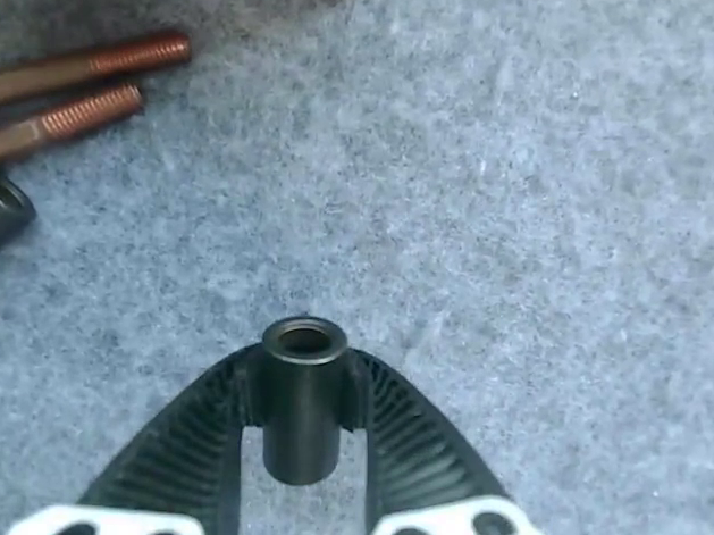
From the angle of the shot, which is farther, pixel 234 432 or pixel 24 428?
pixel 24 428

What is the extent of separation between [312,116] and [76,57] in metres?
0.069

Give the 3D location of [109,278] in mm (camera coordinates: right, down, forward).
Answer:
(-74, 3, 154)

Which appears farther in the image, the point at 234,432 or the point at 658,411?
the point at 658,411

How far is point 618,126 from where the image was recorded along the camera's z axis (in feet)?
0.472

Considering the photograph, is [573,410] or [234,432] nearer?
[234,432]

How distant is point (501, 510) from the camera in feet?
0.254

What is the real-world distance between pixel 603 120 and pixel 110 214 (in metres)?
0.146

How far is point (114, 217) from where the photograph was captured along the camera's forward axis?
6.11 inches

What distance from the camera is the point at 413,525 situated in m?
0.076

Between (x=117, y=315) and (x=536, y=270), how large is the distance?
12.4cm

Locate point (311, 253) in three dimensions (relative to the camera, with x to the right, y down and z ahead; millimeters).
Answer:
(-13, -4, 152)

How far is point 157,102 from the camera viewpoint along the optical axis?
0.514ft

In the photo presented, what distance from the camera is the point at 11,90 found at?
0.481ft

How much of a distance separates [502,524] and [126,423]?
0.117 metres

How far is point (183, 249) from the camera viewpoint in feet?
0.504

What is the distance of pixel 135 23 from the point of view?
0.157 meters

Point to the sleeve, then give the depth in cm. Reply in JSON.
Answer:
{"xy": [301, 418], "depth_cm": 11.2}
